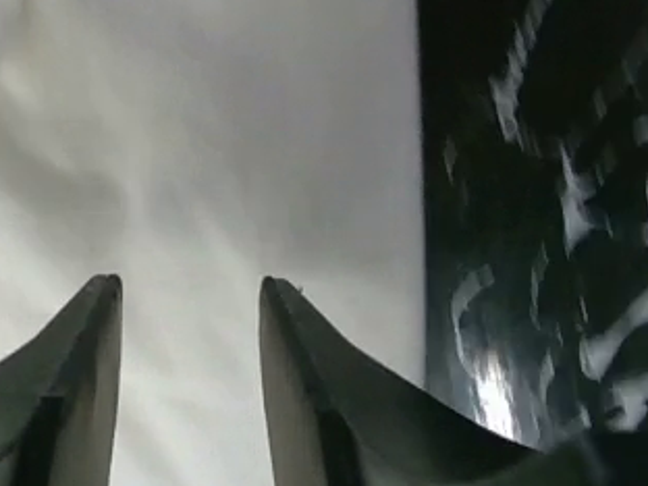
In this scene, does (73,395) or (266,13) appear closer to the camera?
(73,395)

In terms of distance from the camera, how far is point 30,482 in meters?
0.07

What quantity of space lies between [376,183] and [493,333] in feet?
0.14

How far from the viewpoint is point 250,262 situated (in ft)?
0.55

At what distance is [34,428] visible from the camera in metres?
0.08

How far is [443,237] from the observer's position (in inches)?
6.31

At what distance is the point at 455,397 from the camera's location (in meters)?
0.18

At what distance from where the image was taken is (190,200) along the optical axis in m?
0.16

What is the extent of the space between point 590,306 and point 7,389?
0.385ft

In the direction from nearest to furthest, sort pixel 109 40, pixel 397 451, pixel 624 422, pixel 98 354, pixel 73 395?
pixel 397 451
pixel 73 395
pixel 98 354
pixel 109 40
pixel 624 422

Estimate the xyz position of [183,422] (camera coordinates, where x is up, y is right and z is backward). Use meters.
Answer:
(-0.042, -0.033, -0.190)

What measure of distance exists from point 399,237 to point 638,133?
4.5 centimetres

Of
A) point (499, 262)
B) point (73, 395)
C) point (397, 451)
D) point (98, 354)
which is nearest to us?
point (397, 451)

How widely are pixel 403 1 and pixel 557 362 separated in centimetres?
8.5

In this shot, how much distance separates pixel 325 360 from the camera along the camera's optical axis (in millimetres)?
105

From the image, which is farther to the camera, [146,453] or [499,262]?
[146,453]

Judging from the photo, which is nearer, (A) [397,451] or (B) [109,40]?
(A) [397,451]

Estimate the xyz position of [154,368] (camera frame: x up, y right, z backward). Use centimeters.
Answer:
(-2.8, -3.8, -18.2)

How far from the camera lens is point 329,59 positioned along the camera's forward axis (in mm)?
139

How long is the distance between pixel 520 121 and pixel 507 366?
5.8 centimetres

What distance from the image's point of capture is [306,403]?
0.10 m

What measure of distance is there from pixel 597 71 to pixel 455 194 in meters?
0.03

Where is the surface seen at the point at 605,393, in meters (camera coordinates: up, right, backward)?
(-0.031, 0.057, -0.182)
